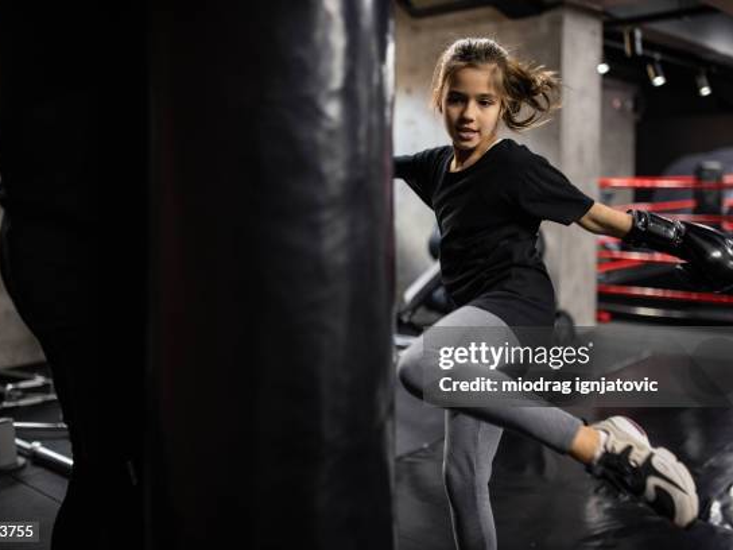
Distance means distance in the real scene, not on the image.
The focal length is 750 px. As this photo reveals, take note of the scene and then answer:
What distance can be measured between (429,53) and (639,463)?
4152mm

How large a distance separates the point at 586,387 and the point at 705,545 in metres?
1.84

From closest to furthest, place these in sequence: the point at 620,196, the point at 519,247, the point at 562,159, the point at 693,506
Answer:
1. the point at 693,506
2. the point at 519,247
3. the point at 562,159
4. the point at 620,196

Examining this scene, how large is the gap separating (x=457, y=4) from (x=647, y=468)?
13.0 ft

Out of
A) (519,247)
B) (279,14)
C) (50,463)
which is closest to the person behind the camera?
(279,14)

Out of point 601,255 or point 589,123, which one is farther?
point 601,255

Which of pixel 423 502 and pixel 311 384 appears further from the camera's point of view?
pixel 423 502

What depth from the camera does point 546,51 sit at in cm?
443

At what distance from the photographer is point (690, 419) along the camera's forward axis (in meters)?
3.37

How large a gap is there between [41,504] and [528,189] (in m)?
1.90

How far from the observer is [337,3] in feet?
3.24

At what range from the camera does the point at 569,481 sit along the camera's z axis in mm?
2682

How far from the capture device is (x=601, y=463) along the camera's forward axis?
1.33m

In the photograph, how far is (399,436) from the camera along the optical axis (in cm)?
317

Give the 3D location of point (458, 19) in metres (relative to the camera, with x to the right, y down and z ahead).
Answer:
(0.59, -1.64, 4.83)

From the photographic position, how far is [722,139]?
38.5 feet

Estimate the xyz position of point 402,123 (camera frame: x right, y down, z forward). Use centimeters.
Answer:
(25, -108, 533)

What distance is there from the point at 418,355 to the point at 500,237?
297 mm

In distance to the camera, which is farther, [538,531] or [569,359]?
[569,359]

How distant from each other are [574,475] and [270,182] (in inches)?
85.3

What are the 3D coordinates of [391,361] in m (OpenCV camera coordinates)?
(0.04, 0.13, 1.12)

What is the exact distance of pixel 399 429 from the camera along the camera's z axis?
3246 millimetres

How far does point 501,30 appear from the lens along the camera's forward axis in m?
4.63
